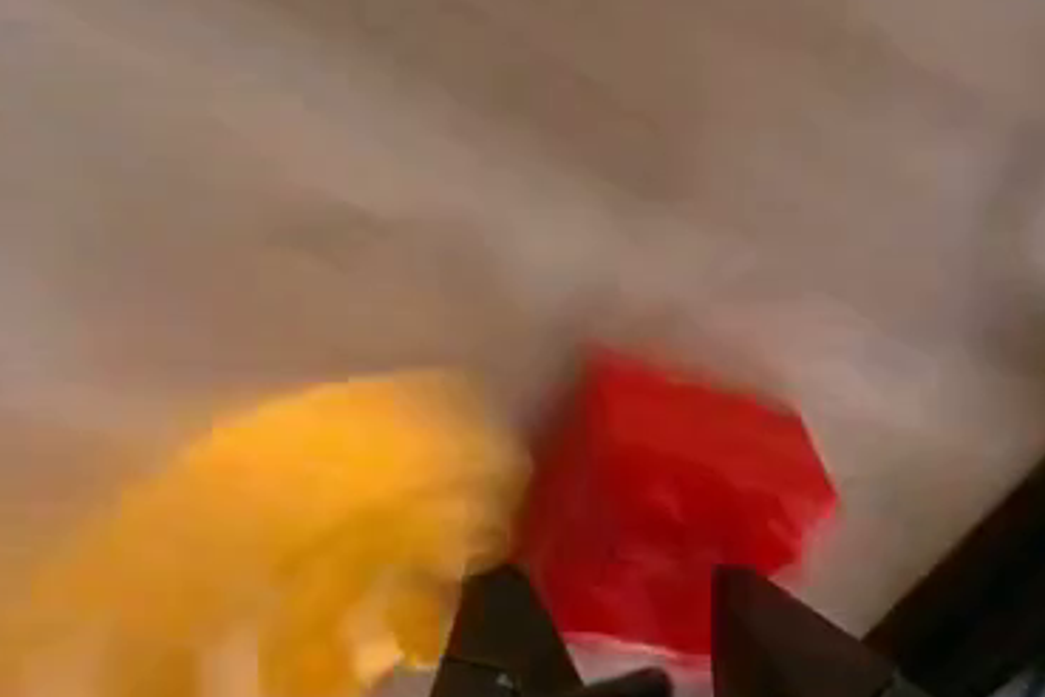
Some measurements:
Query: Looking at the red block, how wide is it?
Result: Looks like 3.7 cm.
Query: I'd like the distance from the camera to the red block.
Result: 11.3 cm from the camera.
